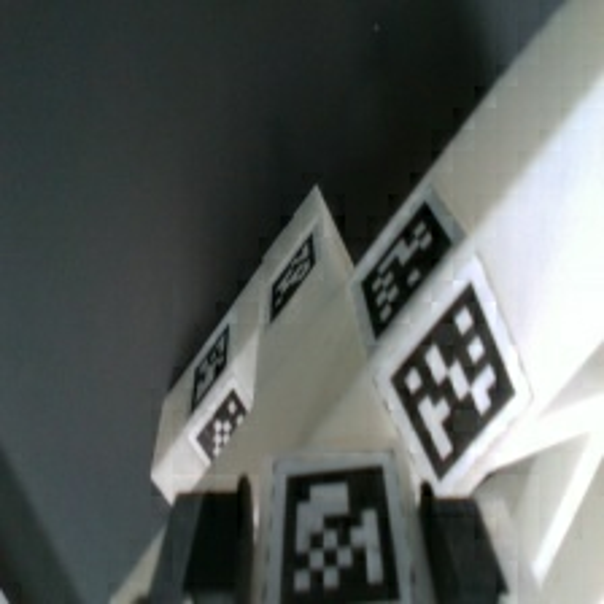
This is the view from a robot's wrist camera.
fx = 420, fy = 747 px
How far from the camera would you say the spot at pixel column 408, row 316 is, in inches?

Its depth is about 4.0 inches.

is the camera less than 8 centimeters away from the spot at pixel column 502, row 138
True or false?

false

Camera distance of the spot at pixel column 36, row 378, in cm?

Roughly 19.8 centimeters.

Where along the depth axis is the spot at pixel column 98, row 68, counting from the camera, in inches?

Its depth is about 6.7 inches.

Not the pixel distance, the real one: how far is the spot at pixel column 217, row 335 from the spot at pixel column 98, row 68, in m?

I'd say 0.077 meters.

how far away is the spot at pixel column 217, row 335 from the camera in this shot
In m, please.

0.192 meters or so.

